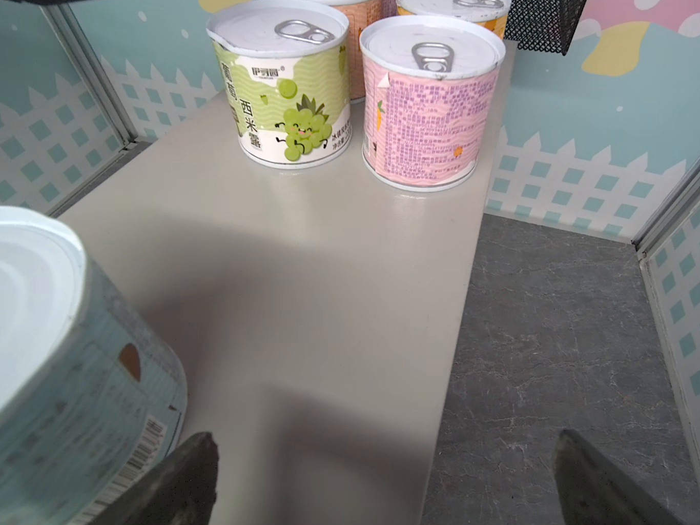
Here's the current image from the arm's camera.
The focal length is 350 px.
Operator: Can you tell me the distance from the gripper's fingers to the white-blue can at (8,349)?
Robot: Approx. 8.7 cm
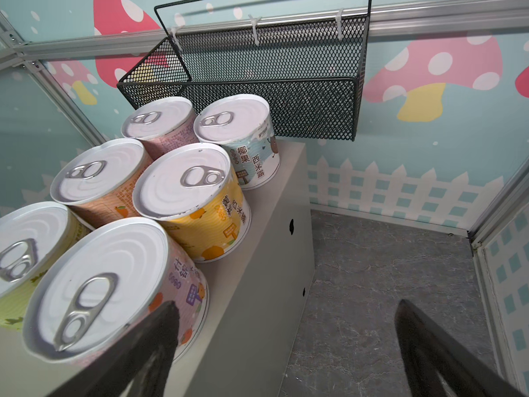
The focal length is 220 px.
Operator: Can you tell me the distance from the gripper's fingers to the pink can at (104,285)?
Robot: Approx. 10.2 cm
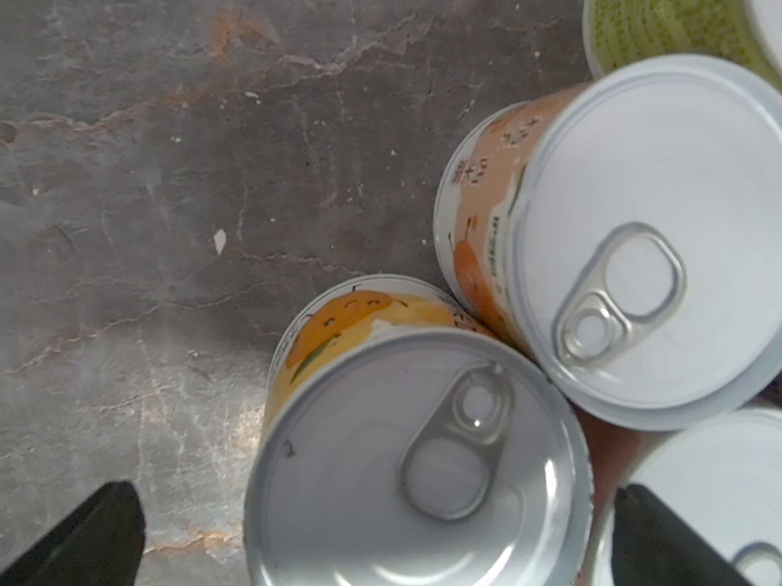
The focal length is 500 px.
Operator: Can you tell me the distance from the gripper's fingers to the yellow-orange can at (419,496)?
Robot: Approx. 1.4 cm
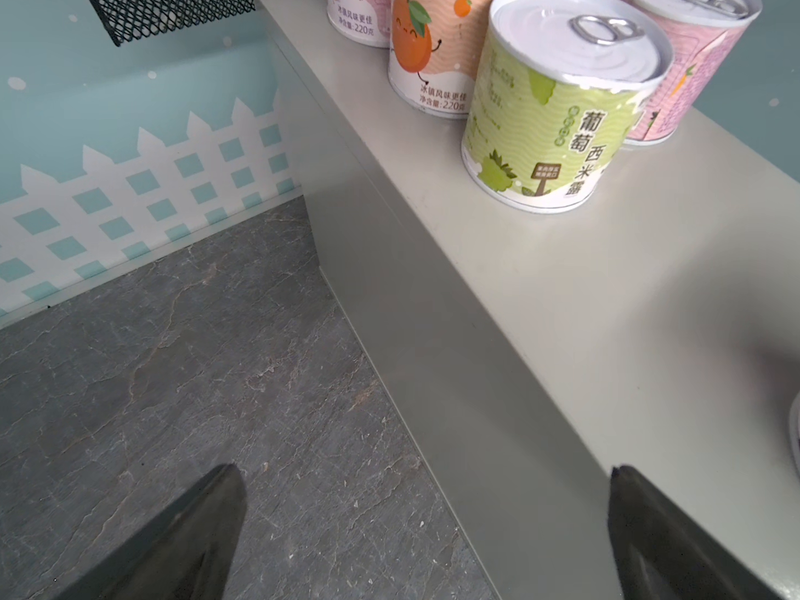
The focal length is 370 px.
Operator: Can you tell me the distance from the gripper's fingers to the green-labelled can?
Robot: Approx. 13.3 cm
